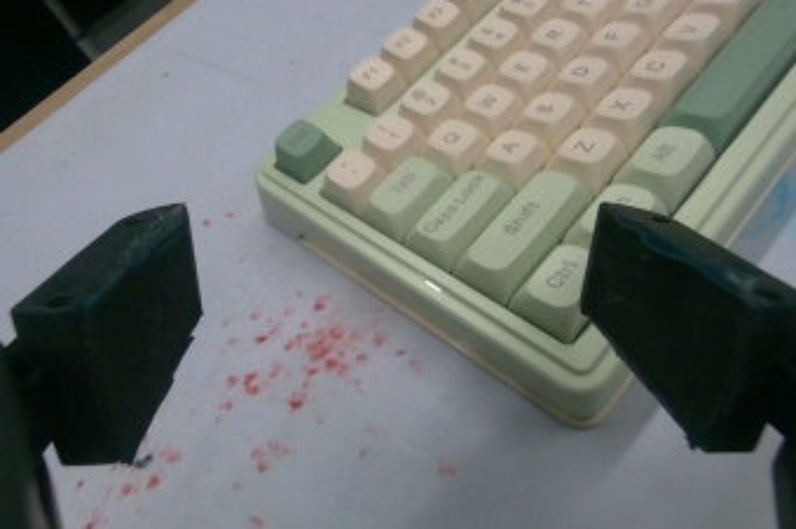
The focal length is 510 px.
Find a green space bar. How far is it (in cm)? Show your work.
Pixel: (715, 108)
Endpoints: (732, 36), (782, 76)
Apparent size = √((782 − 732)² + (76 − 36)²) = 64 px
True size ≈ 1.8 cm
Distance = focal length × true size / apparent size = 510 × 1.8 / 64 = 14.3 cm
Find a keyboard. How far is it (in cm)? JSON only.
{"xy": [553, 99], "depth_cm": 15.8}
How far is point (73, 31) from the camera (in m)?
1.397
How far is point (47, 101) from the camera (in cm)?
42.2
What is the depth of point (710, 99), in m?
0.140
